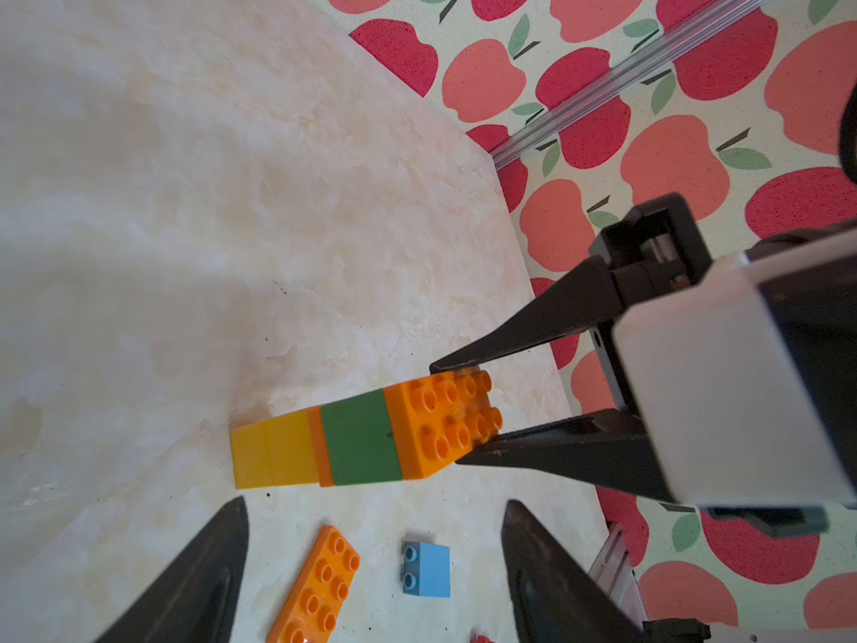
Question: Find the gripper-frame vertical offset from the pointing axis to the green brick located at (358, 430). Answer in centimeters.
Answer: down: 2.4 cm

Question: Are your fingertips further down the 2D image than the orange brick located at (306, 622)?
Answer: no

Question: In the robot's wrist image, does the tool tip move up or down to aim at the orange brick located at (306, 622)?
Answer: down

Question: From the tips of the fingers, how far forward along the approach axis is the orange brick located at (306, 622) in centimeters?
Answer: about 5.0 cm

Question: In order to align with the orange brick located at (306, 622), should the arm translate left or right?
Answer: left

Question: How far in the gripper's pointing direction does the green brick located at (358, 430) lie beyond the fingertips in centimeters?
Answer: about 5.2 cm

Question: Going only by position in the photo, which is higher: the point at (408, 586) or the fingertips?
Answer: the fingertips

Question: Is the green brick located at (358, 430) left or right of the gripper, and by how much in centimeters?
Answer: left: 0.7 cm

